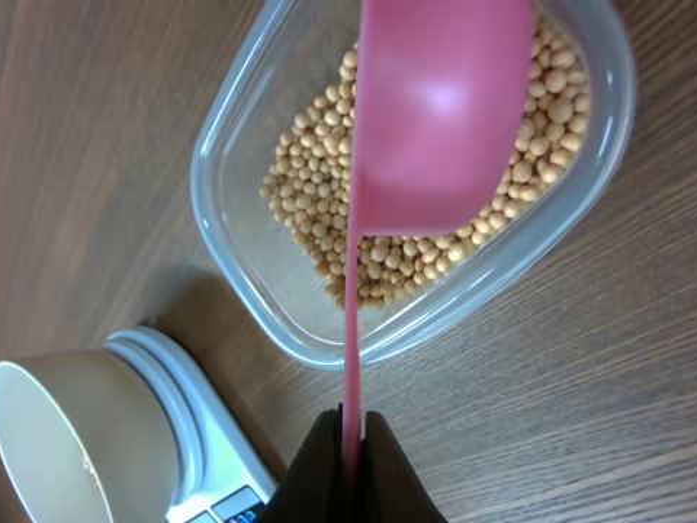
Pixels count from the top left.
Looking at this photo, is the spot at (295, 432) or the spot at (67, 265) farther from where the picture was taken? Answer: The spot at (67, 265) is further away.
what is distance of the spot at (96, 115) to the camera Answer: 36.1 cm from the camera.
How long would a straight line from the spot at (67, 265) to the spot at (295, 432) be? Answer: That's roughly 29.1 cm.
